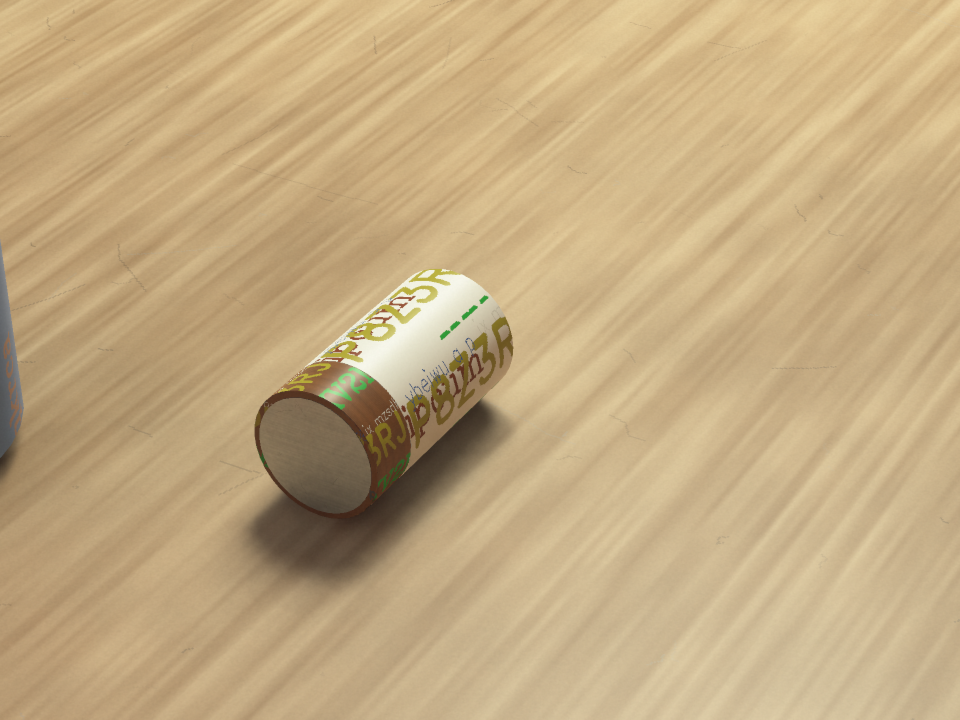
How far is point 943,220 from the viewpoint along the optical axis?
66.8 centimetres

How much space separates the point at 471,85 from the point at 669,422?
18.9 cm

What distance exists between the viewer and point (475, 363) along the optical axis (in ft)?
1.877

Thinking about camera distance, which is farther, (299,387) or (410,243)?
(410,243)

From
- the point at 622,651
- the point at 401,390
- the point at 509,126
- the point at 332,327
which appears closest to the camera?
the point at 622,651

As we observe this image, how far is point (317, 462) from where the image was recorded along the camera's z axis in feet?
1.804

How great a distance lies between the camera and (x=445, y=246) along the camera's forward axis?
0.661 m

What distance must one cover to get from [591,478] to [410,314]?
0.056 metres

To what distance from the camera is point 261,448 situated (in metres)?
0.557

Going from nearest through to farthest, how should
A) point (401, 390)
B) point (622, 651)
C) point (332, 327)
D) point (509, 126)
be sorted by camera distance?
point (622, 651) < point (401, 390) < point (332, 327) < point (509, 126)

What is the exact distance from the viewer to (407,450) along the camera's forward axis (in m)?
0.552

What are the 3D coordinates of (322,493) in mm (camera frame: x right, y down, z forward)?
(-35, 30, 554)

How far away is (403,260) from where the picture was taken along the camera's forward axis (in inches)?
25.79

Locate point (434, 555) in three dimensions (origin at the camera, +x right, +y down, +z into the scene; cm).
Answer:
(-1.0, 4.3, 54.5)

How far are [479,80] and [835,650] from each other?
283 mm

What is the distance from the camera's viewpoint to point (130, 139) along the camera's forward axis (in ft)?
2.353

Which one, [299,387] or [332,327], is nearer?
[299,387]

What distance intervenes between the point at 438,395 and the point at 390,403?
0.016 meters

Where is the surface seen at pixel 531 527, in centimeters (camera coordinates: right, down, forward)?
(1.2, 3.8, 55.3)

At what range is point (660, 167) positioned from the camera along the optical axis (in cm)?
69.7

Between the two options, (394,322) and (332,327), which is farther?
(332,327)

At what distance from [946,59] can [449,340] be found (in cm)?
25.3

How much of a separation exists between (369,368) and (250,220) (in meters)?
0.136
